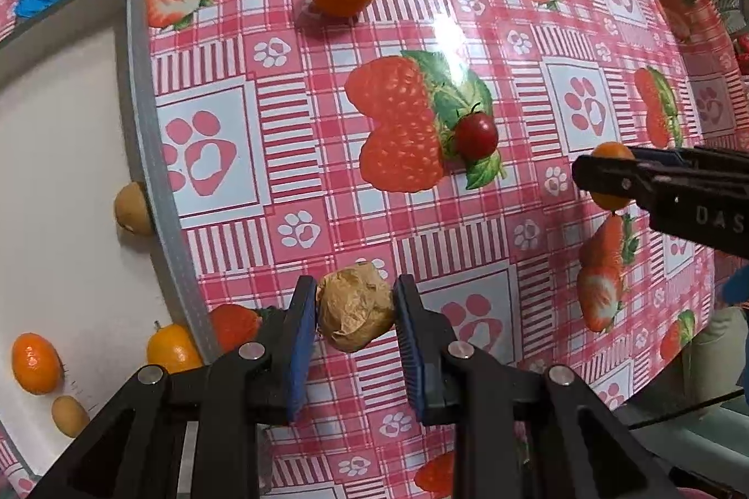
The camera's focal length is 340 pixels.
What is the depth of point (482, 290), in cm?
17.5
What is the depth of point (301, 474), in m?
0.155
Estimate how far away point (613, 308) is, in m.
0.191
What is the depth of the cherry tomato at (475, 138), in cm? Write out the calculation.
Actual span: about 2.4 cm
Edge pixels: (471, 112), (480, 159)
Span in pixels = sqrt((480 - 471)^2 + (159 - 112)^2) = 48 px
Distance from the camera = focal length * actual span / span in pixels = 340 * 2.4 / 48 = 17.0 cm
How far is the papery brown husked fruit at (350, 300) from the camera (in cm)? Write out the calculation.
Actual span: about 2.7 cm
Edge pixels: (338, 269), (368, 343)
Span in pixels = sqrt((368 - 338)^2 + (343 - 269)^2) = 80 px
Distance from the camera = focal length * actual span / span in pixels = 340 * 2.7 / 80 = 11.5 cm
